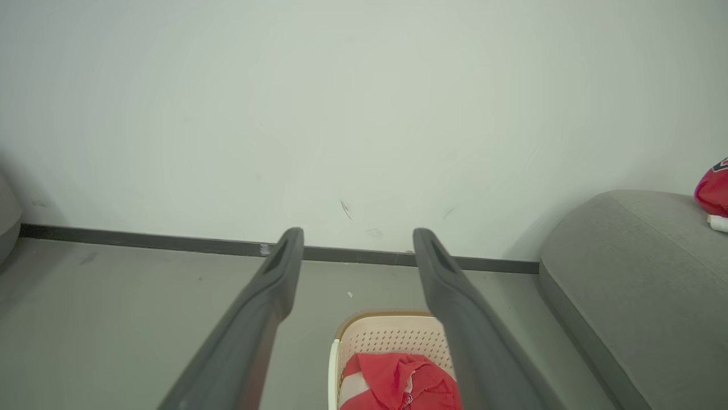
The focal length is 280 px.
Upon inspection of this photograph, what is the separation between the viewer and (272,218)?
2.237ft

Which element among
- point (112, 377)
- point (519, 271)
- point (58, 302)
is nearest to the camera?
point (112, 377)

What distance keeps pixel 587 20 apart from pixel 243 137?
668 millimetres

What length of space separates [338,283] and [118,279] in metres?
0.498

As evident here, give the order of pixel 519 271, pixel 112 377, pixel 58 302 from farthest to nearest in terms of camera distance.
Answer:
pixel 519 271 > pixel 58 302 > pixel 112 377

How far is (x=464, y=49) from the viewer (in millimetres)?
491

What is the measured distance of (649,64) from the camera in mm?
502

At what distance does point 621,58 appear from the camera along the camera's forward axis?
19.61 inches

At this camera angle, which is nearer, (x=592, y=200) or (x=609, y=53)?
(x=609, y=53)

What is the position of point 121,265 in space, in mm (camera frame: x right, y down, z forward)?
(-571, 159, 642)

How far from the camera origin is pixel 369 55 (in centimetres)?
49.4

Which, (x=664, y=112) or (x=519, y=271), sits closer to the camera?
(x=664, y=112)

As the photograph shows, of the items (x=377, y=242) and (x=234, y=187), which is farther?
(x=377, y=242)

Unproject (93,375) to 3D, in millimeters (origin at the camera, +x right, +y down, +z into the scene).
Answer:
(-456, 301, 444)

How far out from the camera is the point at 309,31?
47.1cm

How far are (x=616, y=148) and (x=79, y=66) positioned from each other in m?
1.092

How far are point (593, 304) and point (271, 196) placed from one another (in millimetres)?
714

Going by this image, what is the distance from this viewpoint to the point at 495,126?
57.0cm

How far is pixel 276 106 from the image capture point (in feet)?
1.763

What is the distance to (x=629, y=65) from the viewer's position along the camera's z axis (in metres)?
0.504

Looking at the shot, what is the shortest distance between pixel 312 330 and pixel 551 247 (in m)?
0.590

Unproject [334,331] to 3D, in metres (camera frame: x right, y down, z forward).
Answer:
(-0.061, 0.280, 0.587)

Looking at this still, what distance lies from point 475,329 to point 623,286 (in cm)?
62.9
